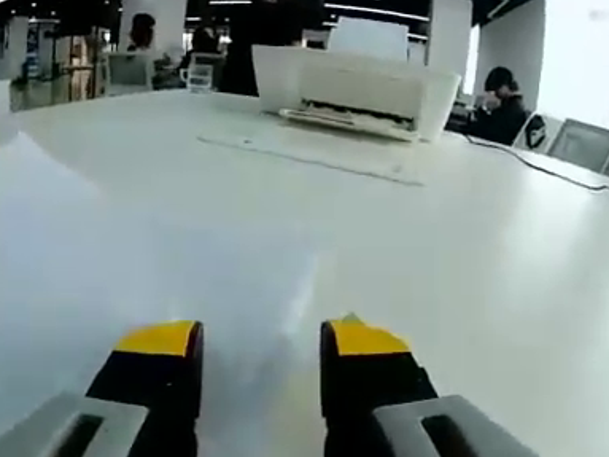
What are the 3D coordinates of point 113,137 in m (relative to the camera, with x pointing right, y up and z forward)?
(-0.257, 0.117, 0.389)

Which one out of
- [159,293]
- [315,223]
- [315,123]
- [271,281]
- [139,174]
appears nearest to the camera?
[159,293]

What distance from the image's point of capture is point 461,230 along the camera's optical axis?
10.61 inches

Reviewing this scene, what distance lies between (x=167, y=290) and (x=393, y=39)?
3.002ft

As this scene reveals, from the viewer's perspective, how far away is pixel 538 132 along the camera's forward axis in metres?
2.485

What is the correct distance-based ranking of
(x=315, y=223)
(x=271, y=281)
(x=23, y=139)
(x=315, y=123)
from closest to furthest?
(x=271, y=281) < (x=315, y=223) < (x=23, y=139) < (x=315, y=123)

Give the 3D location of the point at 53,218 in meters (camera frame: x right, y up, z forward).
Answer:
(-0.170, 0.000, 0.183)

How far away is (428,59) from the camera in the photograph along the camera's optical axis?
4770 mm

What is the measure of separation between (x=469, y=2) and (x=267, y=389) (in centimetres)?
619.2

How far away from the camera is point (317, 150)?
0.447 meters

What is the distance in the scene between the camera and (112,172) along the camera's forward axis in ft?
0.902

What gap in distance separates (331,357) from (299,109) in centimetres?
67.4

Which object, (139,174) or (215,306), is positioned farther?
(139,174)

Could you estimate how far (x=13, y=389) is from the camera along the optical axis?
0.076 metres

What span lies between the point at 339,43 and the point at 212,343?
0.910 metres

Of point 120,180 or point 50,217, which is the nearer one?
point 50,217

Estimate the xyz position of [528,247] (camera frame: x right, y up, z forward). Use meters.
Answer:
(0.199, -0.025, 0.249)

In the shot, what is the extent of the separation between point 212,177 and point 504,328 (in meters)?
0.268

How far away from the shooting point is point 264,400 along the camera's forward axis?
0.109 meters

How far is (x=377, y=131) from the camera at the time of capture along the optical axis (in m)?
0.574

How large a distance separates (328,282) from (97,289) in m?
0.120

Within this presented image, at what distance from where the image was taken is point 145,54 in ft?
7.703

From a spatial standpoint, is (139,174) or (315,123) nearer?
(139,174)
